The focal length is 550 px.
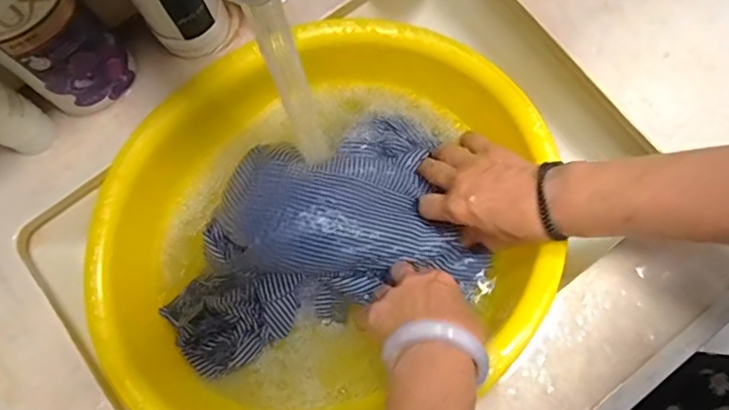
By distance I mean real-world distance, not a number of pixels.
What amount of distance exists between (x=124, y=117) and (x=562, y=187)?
35.5 centimetres

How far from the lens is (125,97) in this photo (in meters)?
0.460

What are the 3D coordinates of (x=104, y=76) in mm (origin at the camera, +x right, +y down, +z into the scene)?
(-204, -101, 430)

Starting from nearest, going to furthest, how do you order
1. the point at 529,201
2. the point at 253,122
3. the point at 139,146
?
1. the point at 529,201
2. the point at 139,146
3. the point at 253,122

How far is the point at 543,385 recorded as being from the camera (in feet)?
1.319

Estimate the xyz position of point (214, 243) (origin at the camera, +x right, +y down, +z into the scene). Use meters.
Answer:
(-0.130, 0.033, 0.473)

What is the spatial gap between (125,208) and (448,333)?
0.275 meters

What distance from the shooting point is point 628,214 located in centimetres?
35.4

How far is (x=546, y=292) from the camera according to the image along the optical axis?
1.362 feet

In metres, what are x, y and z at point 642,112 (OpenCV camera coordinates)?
(0.225, -0.075, 0.443)

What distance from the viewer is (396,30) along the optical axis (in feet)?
1.551

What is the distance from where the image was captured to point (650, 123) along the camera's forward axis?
441 mm

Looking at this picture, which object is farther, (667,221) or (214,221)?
(214,221)

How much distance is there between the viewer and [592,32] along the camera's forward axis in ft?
1.527

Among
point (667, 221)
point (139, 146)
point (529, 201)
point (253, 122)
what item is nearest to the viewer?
point (667, 221)

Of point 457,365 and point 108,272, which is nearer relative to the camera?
point 457,365

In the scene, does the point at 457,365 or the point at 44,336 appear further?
the point at 44,336

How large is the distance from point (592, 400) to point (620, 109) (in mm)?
230

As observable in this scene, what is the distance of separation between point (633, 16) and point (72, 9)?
442 millimetres

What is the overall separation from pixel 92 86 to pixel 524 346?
0.386 m

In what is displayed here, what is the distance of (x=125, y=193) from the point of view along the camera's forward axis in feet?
1.454

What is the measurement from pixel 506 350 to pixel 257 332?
0.207m

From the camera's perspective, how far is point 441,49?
1.552 ft
